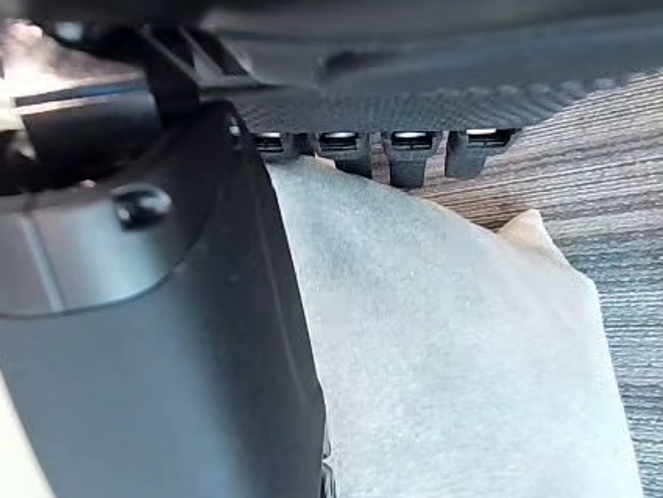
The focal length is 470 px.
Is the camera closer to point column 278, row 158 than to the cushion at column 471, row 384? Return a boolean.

True

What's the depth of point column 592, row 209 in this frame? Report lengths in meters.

Point column 592, row 209 sits about 0.398 meters away.

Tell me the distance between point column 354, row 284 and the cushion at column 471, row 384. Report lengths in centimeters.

That's roughly 6.0 centimeters.

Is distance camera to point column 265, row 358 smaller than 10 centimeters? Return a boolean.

True

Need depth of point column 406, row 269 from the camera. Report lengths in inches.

Maybe 5.7 inches.

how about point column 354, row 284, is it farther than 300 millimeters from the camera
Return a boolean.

False

